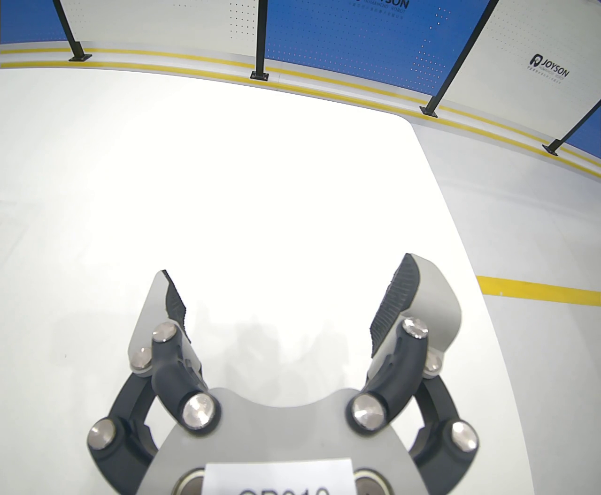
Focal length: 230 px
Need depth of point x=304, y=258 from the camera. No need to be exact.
10 in.
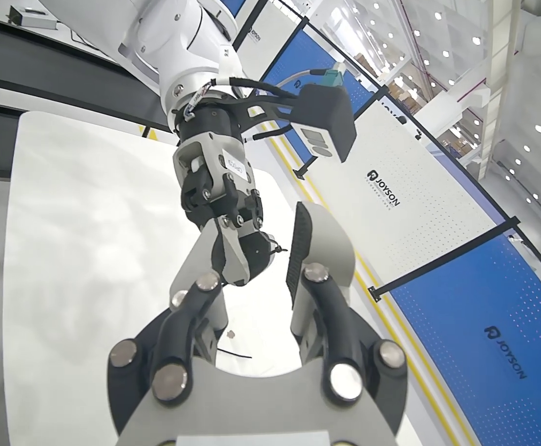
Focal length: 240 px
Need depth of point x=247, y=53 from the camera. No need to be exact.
73 in.
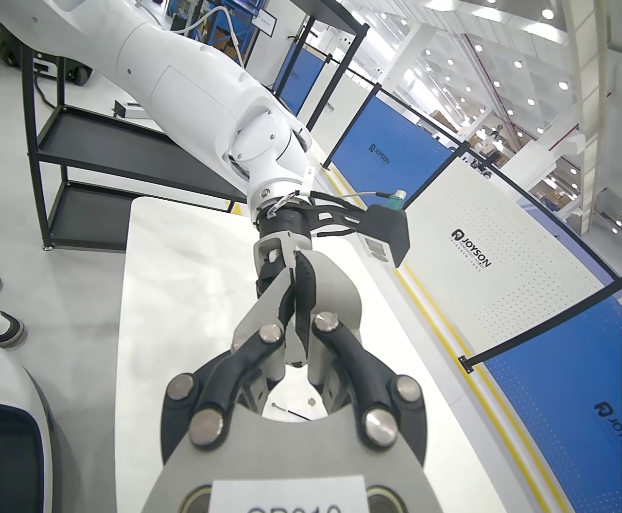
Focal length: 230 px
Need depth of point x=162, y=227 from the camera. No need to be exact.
16 in.
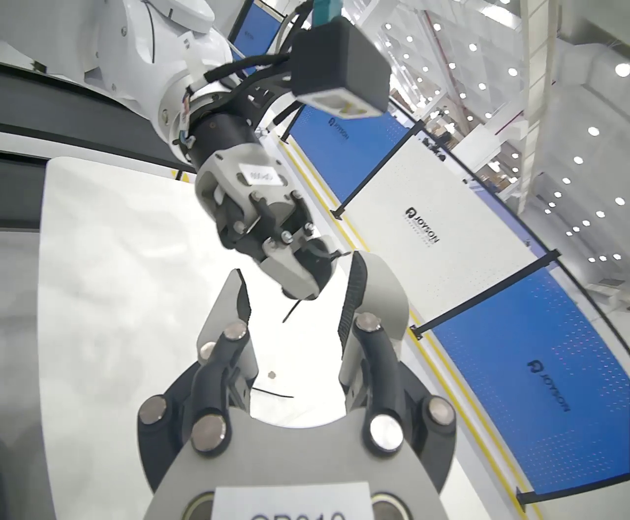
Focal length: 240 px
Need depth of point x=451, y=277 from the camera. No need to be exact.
62 in.
